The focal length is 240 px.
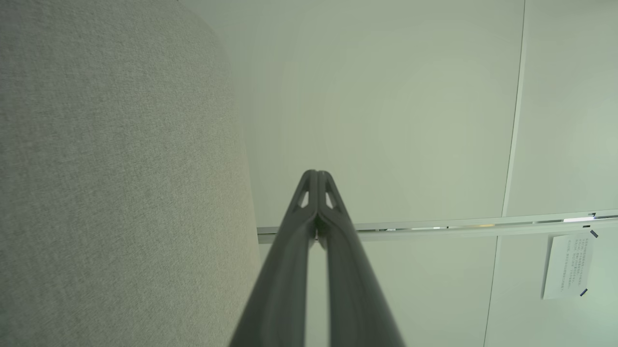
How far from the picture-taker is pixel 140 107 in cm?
22.1

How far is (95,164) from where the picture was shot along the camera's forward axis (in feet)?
0.574

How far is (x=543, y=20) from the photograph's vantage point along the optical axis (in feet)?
2.492

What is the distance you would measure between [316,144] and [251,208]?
1.413 feet

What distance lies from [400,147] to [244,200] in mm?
637

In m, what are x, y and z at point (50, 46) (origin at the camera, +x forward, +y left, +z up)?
(0.147, 0.173, 0.080)

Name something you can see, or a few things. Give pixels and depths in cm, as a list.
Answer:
- wall [410, 97]: 83.5 cm

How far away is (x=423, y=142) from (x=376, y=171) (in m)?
0.200

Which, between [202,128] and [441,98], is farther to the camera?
[441,98]

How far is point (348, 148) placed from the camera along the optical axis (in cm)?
88.1

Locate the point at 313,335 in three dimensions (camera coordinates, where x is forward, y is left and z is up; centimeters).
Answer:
(103.6, -2.3, -76.9)

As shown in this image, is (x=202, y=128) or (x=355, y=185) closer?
(x=202, y=128)

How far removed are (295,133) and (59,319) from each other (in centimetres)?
77.4

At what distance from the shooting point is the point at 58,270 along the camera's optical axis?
0.147 m

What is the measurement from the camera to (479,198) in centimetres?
90.9

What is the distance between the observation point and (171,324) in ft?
0.798

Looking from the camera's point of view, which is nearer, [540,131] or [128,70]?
[128,70]

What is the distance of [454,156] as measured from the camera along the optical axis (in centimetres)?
87.8
